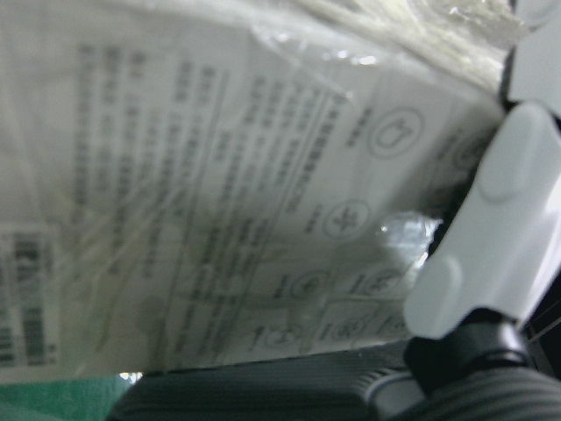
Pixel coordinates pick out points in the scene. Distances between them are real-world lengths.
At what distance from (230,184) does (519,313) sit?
0.077 meters

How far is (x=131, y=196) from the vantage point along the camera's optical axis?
0.094m

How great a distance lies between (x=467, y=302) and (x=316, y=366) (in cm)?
5.5

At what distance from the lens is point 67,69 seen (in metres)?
0.077

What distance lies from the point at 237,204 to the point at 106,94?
3.8 centimetres

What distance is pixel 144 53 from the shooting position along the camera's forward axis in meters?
0.078

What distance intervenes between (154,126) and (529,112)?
0.087m

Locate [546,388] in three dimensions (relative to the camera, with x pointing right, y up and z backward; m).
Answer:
(0.056, -0.037, -0.086)

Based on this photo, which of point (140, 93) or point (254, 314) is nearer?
point (140, 93)

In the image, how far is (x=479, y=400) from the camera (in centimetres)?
8.6

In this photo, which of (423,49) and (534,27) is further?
(534,27)

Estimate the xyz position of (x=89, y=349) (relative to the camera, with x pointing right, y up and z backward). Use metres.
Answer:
(-0.057, -0.040, -0.120)

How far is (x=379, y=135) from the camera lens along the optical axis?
100 millimetres

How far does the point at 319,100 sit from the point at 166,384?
3.82 inches

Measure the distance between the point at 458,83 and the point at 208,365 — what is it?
4.39 inches

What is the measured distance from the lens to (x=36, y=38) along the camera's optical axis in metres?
0.073

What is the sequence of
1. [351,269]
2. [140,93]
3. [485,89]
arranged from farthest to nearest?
[351,269], [485,89], [140,93]

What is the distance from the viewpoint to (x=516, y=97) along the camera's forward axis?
0.103 meters

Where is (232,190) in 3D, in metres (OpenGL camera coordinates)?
(-0.012, 0.006, -0.099)

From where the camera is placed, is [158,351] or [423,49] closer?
[423,49]

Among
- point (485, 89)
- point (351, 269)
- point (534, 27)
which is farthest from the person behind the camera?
point (534, 27)

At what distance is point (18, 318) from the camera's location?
0.107 metres

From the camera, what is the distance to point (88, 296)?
0.107 metres
